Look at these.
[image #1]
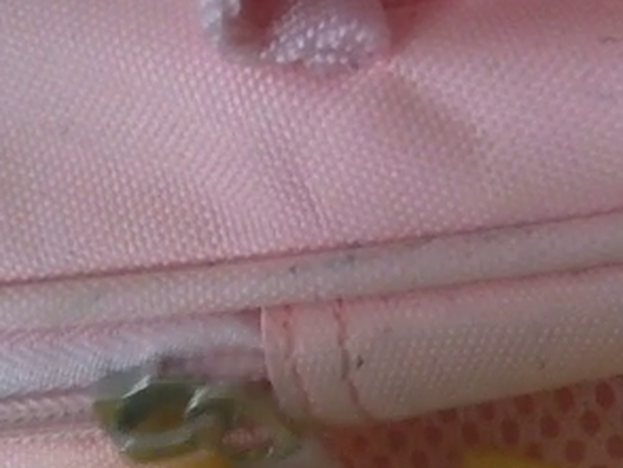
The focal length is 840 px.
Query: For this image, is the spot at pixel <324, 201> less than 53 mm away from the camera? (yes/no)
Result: no
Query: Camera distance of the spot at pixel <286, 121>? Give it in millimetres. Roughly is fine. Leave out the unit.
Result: 86
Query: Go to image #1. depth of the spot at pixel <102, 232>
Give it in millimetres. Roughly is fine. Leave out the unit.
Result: 88
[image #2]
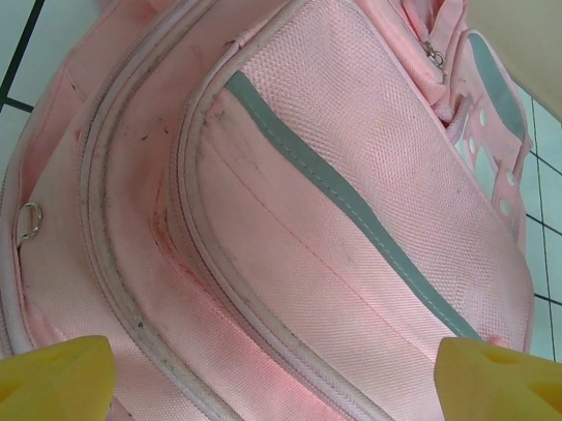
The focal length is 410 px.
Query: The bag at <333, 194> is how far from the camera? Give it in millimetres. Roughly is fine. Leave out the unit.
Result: 152
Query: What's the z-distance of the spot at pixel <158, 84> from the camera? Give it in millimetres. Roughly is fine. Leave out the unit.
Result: 144
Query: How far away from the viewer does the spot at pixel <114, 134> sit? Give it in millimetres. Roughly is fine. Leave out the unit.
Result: 136
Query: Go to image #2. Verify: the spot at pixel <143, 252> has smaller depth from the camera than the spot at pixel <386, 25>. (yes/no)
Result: yes
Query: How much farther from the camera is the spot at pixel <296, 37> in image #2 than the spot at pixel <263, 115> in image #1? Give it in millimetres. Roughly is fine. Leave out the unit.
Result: 71
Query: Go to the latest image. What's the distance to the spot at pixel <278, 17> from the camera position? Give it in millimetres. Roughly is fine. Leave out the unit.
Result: 154
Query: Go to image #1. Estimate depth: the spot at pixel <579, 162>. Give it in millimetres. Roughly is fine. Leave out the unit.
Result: 80
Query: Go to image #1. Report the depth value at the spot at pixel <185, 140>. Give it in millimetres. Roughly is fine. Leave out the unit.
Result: 88
